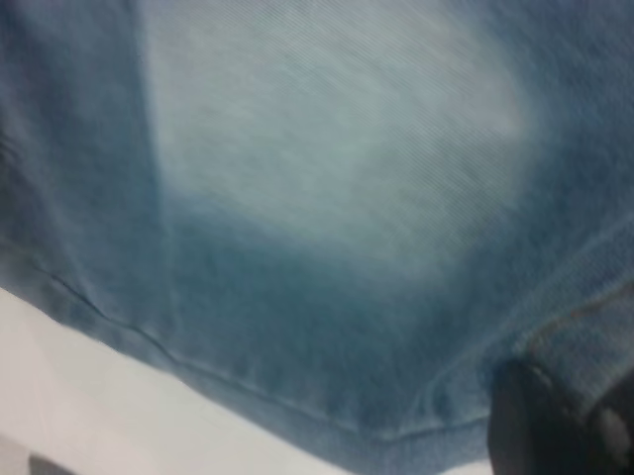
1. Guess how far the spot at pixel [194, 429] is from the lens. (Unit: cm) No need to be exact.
Approx. 29 cm.
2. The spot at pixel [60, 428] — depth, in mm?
Approx. 365 mm.
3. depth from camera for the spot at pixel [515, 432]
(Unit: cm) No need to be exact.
Approx. 10 cm.
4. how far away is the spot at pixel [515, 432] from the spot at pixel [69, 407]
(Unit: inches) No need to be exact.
Approx. 12 in.
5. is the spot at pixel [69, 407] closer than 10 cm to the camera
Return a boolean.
False
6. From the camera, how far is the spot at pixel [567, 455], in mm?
Approx. 89 mm.
